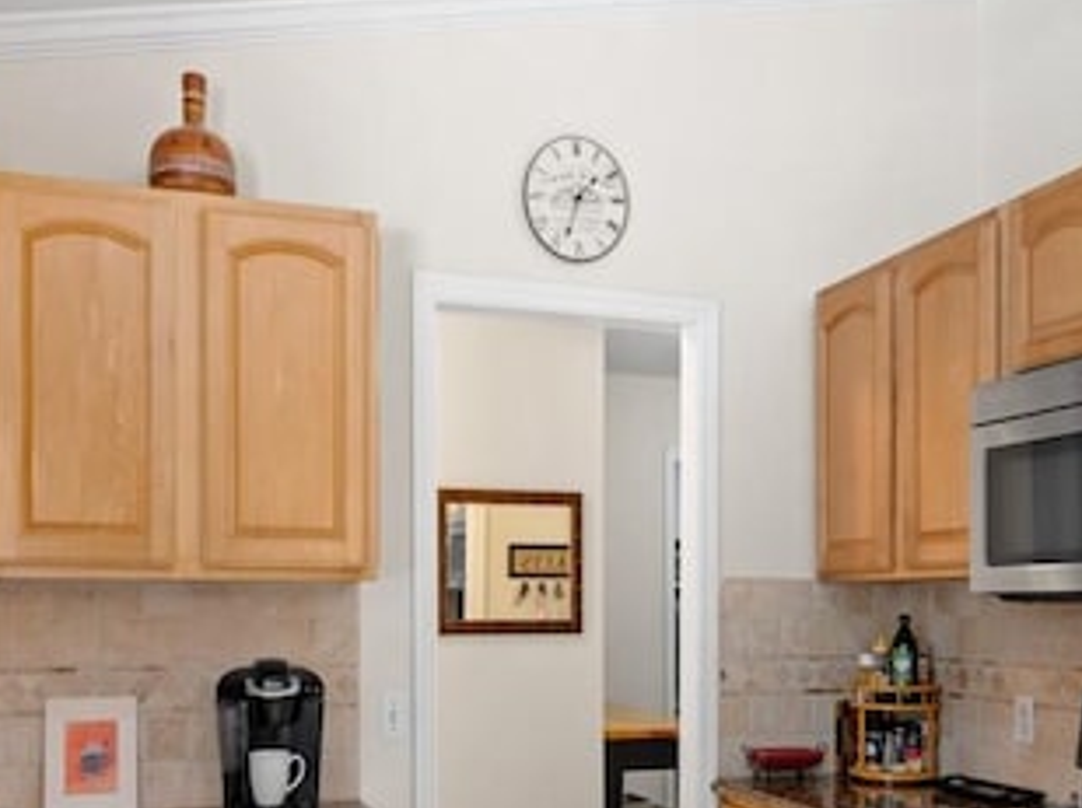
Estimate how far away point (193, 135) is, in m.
2.652
